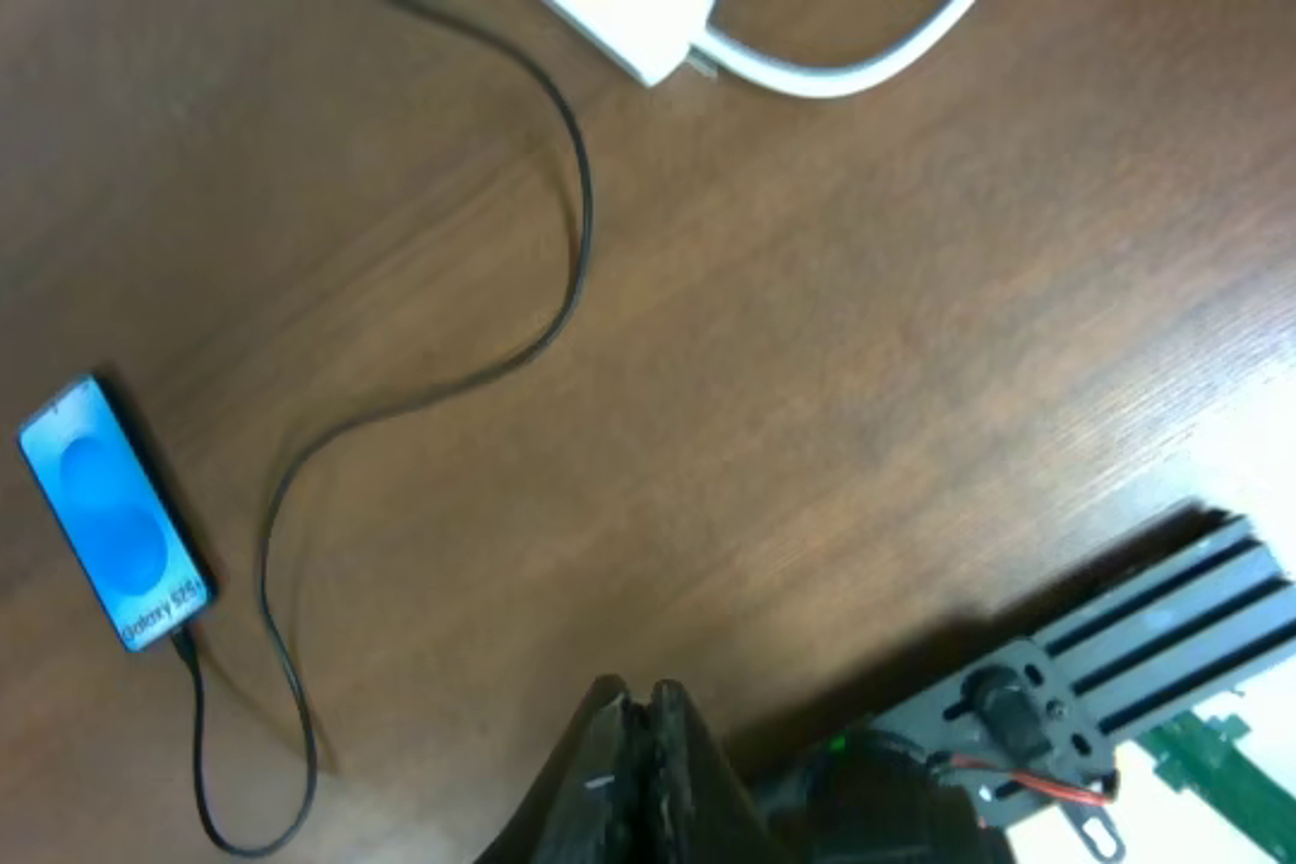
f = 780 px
If someone named the wrong side of the phone for the charger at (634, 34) from the camera's view, which side would a correction say: right or left?
Answer: Right
After a horizontal flip of the picture, which one should I tell a viewer is the leftmost, the charger or the phone?
Answer: The charger
After mirroring the image top-to-bottom, which would appear higher, the charger or the phone?
Answer: The phone
